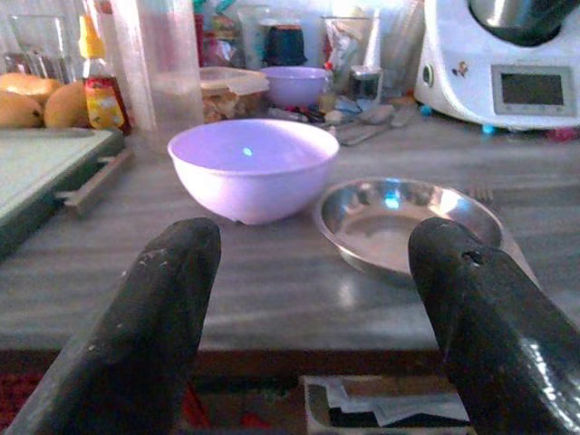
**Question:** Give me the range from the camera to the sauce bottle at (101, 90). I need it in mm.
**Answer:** About 499 millimeters.

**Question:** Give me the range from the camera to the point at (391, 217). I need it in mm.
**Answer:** About 322 millimeters.

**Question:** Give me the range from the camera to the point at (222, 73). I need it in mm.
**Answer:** About 594 millimeters.

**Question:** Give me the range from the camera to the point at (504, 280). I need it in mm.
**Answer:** About 67 millimeters.

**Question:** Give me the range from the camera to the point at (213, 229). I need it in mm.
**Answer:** About 98 millimeters.

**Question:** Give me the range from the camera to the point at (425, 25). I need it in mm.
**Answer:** About 668 millimeters.

